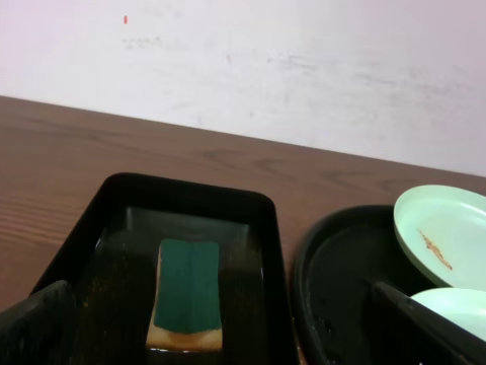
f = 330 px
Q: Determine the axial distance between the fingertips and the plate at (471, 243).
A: 259 mm
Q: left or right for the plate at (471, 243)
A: Right
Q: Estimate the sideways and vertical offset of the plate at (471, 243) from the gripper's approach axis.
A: 310 mm to the right and 173 mm down
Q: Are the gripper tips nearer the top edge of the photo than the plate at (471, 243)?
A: No
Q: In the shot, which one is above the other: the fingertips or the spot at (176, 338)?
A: The fingertips
